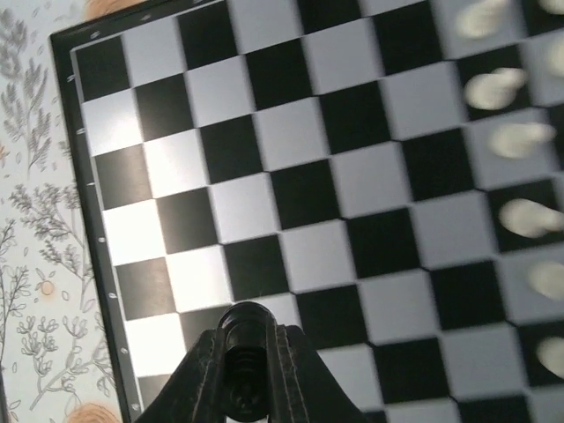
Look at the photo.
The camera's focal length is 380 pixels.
The segment joining the pawn seen at <491, 90> and the chessboard seen at <299, 184> has a length of 0.10 m.
The estimated depth of the chessboard from the camera is 0.19 m.
From the viewpoint of this photo, the pawn seen at <491, 90> is 0.17 m away.
